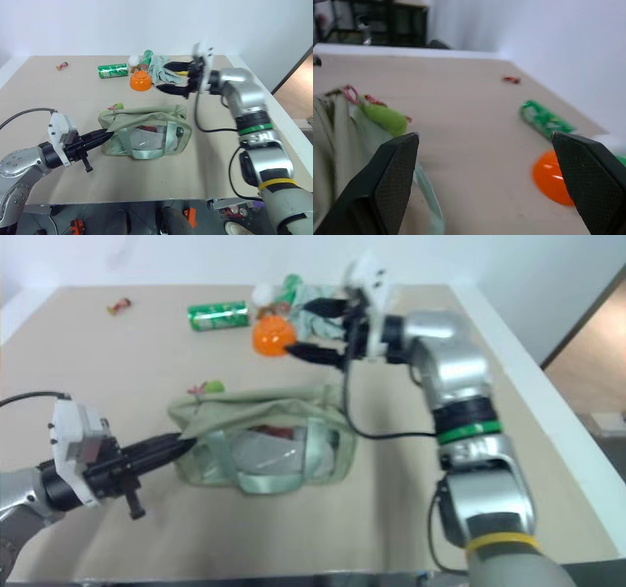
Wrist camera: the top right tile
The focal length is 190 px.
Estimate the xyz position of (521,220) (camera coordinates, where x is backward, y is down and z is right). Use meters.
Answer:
(-0.290, 0.155, 0.081)

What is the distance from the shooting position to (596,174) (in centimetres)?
6.9

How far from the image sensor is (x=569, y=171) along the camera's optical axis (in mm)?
87

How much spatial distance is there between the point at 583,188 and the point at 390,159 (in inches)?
2.95

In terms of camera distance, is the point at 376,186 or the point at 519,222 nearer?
the point at 376,186

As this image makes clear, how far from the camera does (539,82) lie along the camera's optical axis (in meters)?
0.778

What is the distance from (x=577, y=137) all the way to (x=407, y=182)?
0.253ft

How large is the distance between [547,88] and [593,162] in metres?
0.728

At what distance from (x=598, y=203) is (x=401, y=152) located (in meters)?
0.075

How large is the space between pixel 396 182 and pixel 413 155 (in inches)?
0.91

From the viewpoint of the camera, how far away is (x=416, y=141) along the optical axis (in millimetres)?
101

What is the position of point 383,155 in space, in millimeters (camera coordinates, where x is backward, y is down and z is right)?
(-71, 14, -31)

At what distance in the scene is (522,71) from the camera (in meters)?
0.854

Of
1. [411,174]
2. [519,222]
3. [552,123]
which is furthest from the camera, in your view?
[552,123]

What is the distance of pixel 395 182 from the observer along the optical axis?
7.0 cm

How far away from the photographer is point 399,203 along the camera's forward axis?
73 mm

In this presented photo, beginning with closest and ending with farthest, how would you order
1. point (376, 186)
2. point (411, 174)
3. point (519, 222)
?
point (376, 186)
point (411, 174)
point (519, 222)

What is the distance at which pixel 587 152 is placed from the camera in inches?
2.91

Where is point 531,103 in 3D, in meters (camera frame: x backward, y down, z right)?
(-0.489, -0.036, 0.162)

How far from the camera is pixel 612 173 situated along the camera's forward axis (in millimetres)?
63

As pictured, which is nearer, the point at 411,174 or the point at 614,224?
the point at 614,224

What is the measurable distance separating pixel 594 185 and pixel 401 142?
0.249 ft

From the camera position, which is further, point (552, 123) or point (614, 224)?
point (552, 123)
